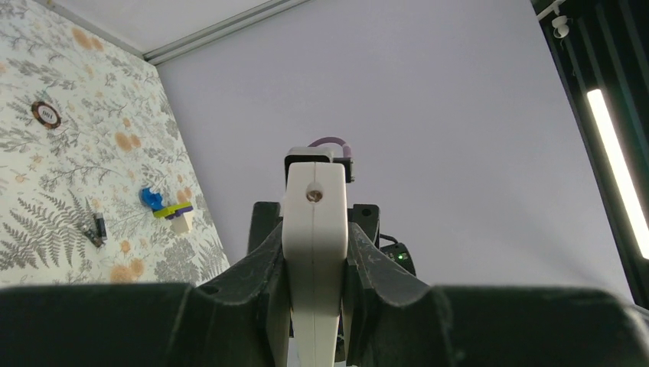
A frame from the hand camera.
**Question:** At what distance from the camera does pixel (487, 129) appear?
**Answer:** 81.8 centimeters

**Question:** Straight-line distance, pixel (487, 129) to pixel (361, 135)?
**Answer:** 31.3 centimeters

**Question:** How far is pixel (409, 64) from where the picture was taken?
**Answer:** 82.9 centimeters

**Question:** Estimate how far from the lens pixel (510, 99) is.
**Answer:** 80.9 centimeters

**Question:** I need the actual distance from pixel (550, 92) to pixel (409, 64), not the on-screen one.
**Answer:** 34.9 centimeters

